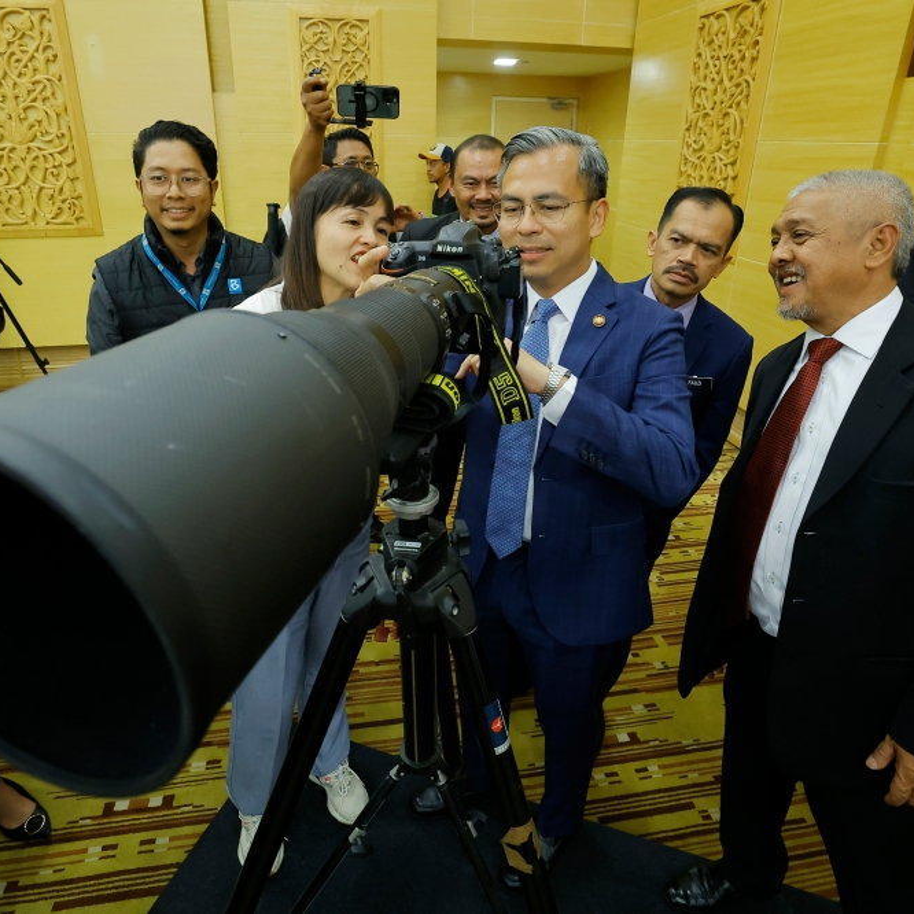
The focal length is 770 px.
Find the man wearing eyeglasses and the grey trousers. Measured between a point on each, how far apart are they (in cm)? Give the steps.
Man wearing eyeglasses: at (568, 467), depth ≈ 156.0 cm
Grey trousers: at (288, 692), depth ≈ 176.4 cm
Difference in the image plane ≈ 80.9 cm
Depth difference = 176.4 - 156.0 = 20.4 cm
Total distance = √(difference in the image plane² + depth difference²) = √(80.9² + 20.4²) = 83.4 cm
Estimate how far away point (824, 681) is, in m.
1.461
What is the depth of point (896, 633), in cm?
140.8
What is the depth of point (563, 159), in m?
1.557
